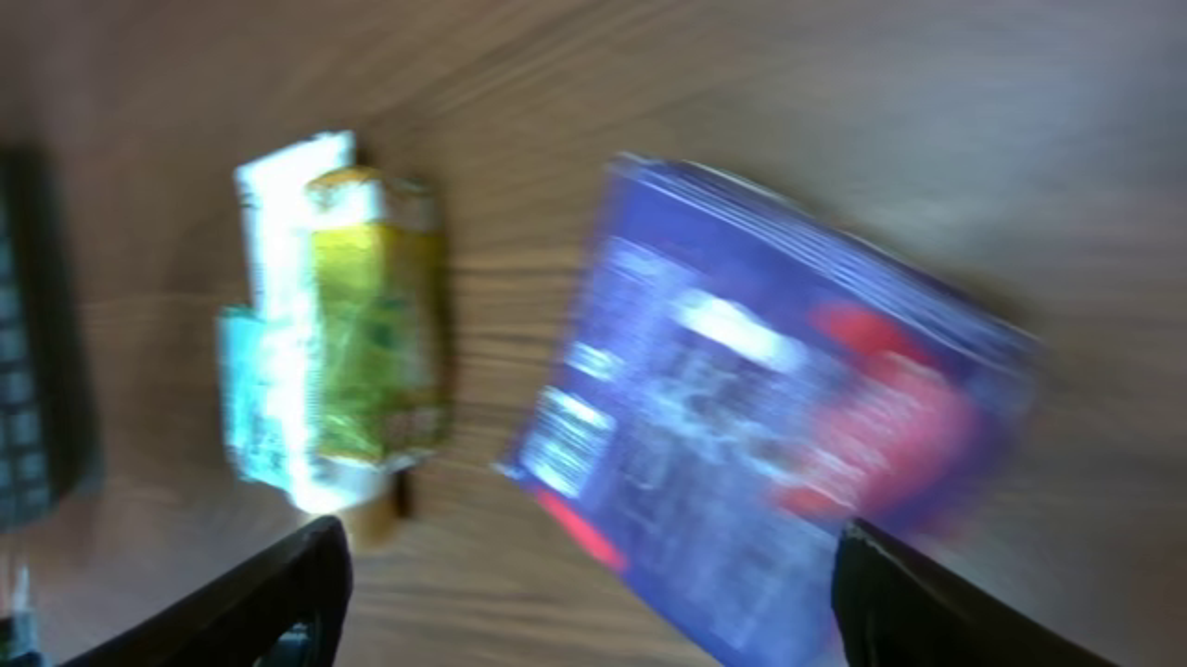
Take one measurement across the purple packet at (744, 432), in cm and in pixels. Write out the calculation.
True size ≈ 12.5 cm
Edge pixels: (653, 605), (848, 237)
Apparent size = sqrt((848 - 653)^2 + (605 - 237)^2) = 416 px
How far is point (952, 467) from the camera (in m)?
0.141
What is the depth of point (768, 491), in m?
0.162
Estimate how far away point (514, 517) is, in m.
0.295
